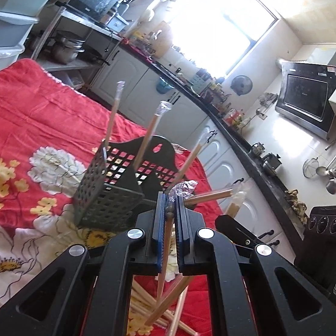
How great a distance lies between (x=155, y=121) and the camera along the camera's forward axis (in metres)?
0.26

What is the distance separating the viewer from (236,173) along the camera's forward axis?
3.457ft

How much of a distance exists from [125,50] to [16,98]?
67.02 inches

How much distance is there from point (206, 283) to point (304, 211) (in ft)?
3.15

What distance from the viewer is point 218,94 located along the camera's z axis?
2301 mm

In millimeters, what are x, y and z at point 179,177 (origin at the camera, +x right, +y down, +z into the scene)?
(21, 19, 354)

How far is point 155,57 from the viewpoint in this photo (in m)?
2.12

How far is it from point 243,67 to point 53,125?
261.3 centimetres

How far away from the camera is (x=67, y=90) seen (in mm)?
489

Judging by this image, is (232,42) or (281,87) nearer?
(281,87)

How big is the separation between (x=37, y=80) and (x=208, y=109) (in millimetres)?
1846

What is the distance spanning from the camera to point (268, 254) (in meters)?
0.06

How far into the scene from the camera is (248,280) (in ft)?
0.21

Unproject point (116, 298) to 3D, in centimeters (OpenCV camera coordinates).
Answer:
(-1.5, 4.1, 4.5)

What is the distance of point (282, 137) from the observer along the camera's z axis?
5.241ft

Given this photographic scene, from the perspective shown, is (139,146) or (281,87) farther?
(281,87)

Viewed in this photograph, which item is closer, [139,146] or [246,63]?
[139,146]
